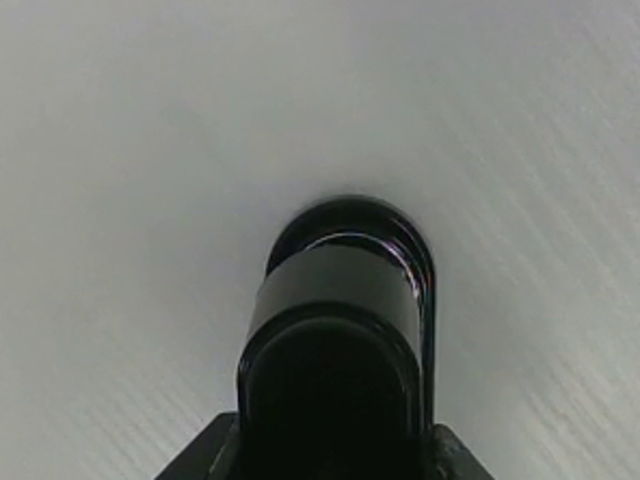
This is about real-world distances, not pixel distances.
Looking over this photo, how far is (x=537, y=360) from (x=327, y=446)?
7.6cm

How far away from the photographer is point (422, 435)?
0.410 feet

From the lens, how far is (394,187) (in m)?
0.183

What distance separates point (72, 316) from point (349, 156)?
75 millimetres

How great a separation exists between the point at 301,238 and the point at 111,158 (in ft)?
0.160

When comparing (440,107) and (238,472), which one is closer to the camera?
(238,472)

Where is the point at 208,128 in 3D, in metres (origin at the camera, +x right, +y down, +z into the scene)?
(-0.024, -0.024, 0.189)

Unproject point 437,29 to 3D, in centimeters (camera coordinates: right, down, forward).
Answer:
(2.4, -4.3, 17.9)

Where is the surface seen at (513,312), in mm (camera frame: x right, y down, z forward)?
(42, 16, 182)

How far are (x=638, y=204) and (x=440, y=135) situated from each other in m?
0.044

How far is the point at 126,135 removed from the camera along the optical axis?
0.630ft

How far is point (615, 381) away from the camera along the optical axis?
18.0cm

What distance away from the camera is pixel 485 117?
0.179 m

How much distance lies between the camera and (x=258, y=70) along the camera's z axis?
0.186m

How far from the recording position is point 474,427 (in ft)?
0.609

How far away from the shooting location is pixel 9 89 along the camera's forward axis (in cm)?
19.5

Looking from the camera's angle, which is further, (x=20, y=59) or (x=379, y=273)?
(x=20, y=59)

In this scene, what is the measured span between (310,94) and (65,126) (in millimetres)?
56

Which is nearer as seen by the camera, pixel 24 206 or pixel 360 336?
pixel 360 336

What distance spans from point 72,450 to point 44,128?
0.077 meters

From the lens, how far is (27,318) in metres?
0.200
